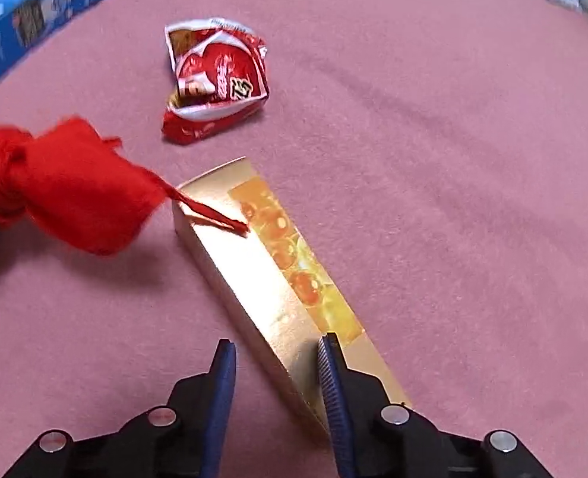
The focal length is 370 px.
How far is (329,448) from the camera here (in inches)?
5.35

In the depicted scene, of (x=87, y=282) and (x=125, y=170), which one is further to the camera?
(x=87, y=282)

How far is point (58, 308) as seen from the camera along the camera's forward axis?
13.1 cm

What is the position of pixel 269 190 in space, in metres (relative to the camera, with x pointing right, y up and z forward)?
(-0.009, 0.018, 0.136)

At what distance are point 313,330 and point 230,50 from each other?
15.0cm

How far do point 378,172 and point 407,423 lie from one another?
153 mm

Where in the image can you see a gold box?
(274, 286)

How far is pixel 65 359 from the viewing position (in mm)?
124

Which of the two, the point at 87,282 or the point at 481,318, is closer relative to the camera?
the point at 87,282

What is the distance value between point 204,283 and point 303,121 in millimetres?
111

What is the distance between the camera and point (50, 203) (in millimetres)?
90

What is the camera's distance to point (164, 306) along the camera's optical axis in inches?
5.69

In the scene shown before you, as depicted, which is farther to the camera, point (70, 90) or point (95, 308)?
point (70, 90)

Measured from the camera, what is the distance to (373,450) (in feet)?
0.220

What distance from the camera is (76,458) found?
0.059 metres

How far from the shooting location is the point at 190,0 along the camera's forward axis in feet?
0.791

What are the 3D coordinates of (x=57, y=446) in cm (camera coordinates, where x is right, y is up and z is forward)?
(-5.1, -4.4, 5.7)

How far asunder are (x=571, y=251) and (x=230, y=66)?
0.896 ft
